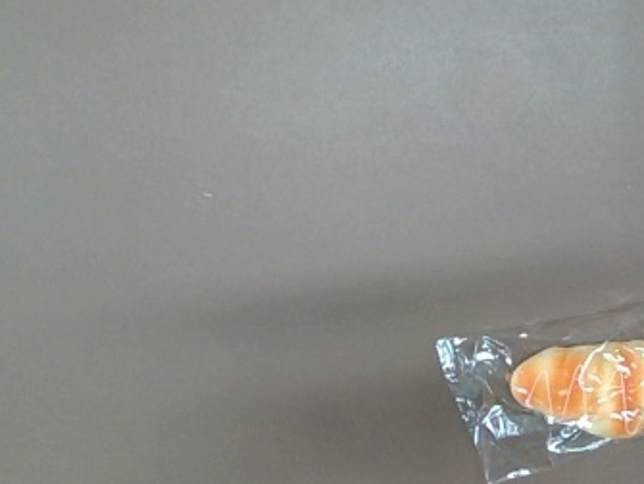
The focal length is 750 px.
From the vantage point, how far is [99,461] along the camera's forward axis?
1.782 feet

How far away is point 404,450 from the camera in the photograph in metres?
0.509

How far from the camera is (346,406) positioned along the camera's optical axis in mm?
512

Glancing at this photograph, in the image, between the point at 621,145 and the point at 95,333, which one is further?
the point at 95,333

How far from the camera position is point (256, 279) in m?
0.513

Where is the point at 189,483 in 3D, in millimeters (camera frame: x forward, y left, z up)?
(535, 94, -173)

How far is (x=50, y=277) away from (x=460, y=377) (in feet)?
0.944

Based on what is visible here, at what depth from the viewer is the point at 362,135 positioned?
19.37 inches

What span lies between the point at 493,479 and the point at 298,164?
25.3cm

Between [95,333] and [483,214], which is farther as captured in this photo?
[95,333]

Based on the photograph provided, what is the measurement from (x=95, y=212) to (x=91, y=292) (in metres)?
0.056

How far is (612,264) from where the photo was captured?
1.561 feet

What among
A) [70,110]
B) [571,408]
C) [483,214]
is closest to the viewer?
[571,408]

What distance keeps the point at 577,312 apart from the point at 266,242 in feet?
0.701

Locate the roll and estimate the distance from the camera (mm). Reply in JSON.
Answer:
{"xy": [608, 387], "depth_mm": 449}

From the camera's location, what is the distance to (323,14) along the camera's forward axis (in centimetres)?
48.7

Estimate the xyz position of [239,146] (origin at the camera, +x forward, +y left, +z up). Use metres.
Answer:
(0.505, 0.053, 0.062)

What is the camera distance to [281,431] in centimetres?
52.1
